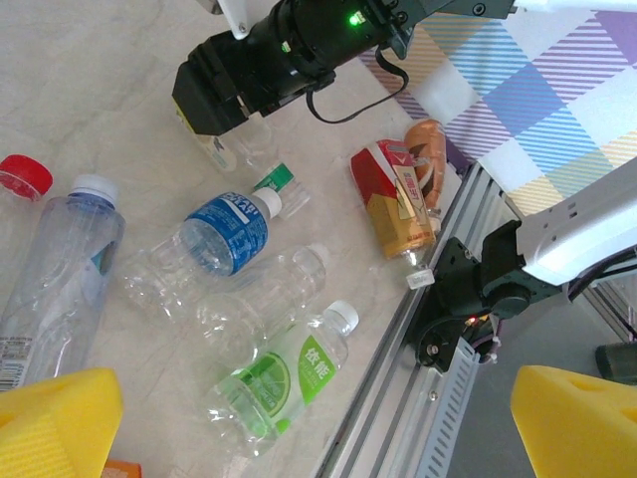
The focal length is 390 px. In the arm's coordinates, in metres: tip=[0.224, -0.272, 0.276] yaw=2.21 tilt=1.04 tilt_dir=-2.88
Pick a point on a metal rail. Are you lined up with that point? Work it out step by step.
Metal rail: at (418, 398)
Going straight down, the gripper lands at: (129, 425)
Offset right in the image ≈ 0.303 m
Offset up in the image ≈ 0.032 m
Image right, in the arm's axes = (cos(yaw), sin(yaw)) = (cos(2.21), sin(2.21)) = (-0.597, 0.803)
Image up, in the arm's axes = (-sin(yaw), cos(yaw)) = (-0.803, -0.597)
Move = offset right × image right + offset up × image up = 0.303 × (-0.597, 0.803) + 0.032 × (-0.803, -0.597) = (-0.207, 0.224) m
Goal = tip + move = (0.224, -0.272) + (-0.207, 0.224) = (0.017, -0.048) m
Distance to move = √((-0.207)² + 0.224²) = 0.305 m
Lined up (within 0.02 m)? 0.305 ≥ 0.02, so no
